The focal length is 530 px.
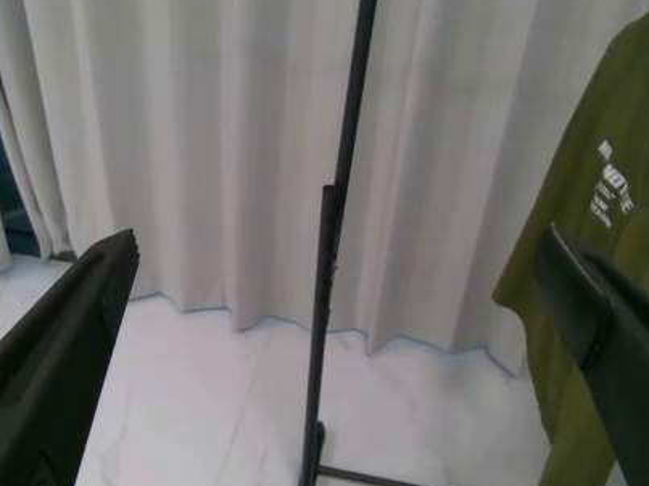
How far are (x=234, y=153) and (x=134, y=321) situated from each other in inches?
24.19

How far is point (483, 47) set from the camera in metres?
1.218

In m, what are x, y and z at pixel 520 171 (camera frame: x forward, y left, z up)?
(1.329, -0.484, 0.177)

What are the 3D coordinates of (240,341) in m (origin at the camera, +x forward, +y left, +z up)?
(1.555, 0.253, -0.298)

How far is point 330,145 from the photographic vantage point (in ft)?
4.468

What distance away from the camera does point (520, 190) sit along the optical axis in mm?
1352

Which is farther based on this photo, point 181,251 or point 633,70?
point 181,251

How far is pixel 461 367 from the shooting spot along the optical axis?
5.089 feet

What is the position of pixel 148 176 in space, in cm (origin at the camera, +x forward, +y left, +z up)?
(150.6, 51.3, 19.5)

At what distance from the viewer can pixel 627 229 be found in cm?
69.0

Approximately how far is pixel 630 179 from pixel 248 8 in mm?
907

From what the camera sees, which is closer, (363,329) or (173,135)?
(173,135)

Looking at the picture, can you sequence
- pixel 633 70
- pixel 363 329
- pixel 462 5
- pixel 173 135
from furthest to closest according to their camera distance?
pixel 363 329 > pixel 173 135 > pixel 462 5 > pixel 633 70

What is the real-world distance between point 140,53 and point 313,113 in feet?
1.550

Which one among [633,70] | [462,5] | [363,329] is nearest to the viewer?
[633,70]

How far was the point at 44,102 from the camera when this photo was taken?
4.692 ft

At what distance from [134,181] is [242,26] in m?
0.552

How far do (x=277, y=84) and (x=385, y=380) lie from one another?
33.69 inches

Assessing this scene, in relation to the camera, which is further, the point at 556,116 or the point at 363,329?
the point at 363,329

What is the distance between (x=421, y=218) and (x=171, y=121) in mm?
720

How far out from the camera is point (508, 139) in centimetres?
129.1

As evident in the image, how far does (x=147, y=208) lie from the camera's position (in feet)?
5.097

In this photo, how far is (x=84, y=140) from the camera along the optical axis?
146.5 cm
